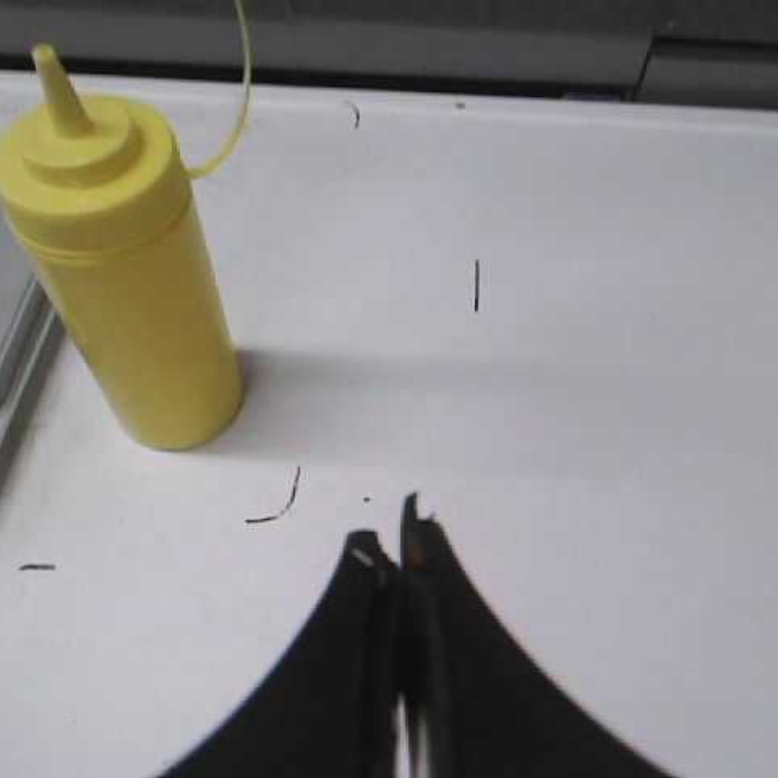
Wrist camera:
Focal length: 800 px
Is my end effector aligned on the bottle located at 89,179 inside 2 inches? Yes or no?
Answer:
No
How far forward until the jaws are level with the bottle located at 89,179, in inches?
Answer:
6.4 inches
